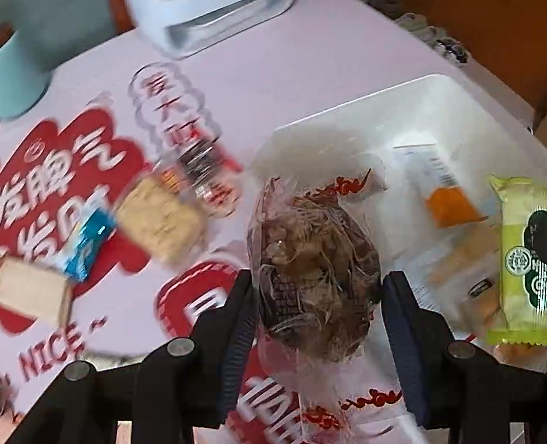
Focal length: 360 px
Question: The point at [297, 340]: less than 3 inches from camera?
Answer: no

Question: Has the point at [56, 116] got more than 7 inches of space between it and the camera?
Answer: yes

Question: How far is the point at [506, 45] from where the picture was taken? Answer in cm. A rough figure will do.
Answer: 135 centimetres

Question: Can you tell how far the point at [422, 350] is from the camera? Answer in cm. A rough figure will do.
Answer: 8 centimetres

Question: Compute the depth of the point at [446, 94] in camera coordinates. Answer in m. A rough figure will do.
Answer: 0.34 metres

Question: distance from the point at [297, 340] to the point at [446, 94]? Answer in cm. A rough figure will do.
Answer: 35 centimetres

